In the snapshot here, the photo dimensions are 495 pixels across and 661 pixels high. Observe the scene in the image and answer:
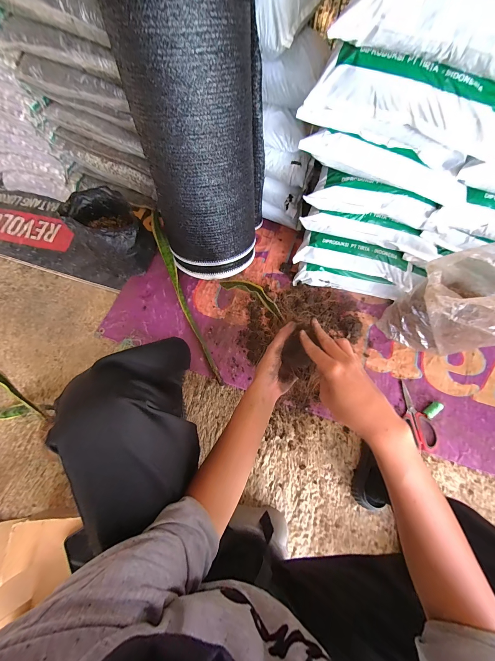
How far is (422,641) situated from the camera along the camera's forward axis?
0.255m

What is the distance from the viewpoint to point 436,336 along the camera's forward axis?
68.3cm

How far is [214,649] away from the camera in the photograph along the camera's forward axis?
140 mm

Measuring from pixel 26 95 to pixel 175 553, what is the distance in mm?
1080

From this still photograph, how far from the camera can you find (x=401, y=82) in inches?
17.64

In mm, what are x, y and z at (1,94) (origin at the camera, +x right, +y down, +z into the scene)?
(-665, -636, 712)

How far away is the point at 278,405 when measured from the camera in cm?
72.7

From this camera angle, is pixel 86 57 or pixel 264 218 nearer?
pixel 86 57

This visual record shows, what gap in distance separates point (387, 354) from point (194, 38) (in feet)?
2.688

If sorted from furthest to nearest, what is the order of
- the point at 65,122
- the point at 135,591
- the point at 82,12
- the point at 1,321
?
1. the point at 1,321
2. the point at 65,122
3. the point at 82,12
4. the point at 135,591

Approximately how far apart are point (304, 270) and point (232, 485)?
0.649 metres

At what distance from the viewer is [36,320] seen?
32.37 inches

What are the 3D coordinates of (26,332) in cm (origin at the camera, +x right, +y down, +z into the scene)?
(-68.0, 0.7, 81.3)

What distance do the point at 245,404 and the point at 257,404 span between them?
0.059 feet

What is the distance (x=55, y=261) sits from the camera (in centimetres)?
87.8

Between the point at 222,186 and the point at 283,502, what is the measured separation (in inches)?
29.95

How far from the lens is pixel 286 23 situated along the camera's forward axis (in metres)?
0.521

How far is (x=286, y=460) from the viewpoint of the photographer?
0.679 m

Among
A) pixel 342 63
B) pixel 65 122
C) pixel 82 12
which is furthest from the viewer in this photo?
pixel 65 122

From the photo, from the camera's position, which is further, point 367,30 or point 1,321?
point 1,321

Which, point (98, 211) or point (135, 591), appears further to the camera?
point (98, 211)

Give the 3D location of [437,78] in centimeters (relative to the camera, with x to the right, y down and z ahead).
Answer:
(30.8, -40.7, 42.8)

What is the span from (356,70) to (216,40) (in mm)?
244
